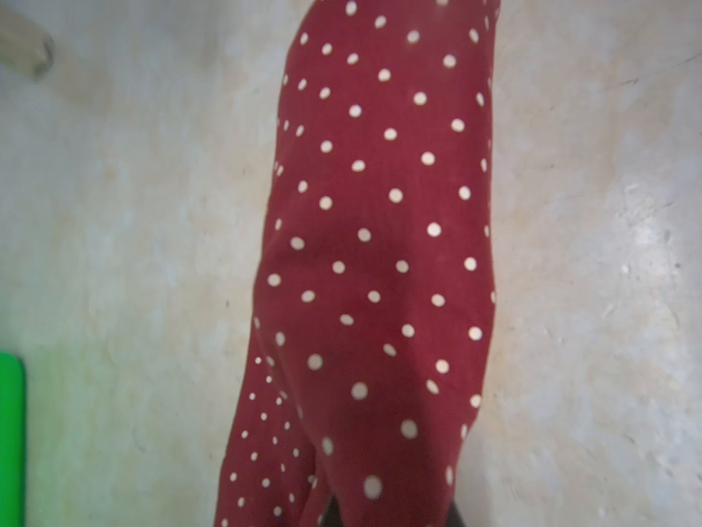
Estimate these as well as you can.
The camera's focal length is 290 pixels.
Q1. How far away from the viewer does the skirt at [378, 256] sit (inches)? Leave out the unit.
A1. 3.7

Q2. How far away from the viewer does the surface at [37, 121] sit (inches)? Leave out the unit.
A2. 12.9

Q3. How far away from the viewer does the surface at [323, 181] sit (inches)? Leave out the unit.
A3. 3.9

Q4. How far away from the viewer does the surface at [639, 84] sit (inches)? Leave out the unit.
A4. 4.2

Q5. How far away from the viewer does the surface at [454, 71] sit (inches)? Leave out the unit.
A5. 4.0

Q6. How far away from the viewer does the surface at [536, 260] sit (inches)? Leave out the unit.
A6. 4.4

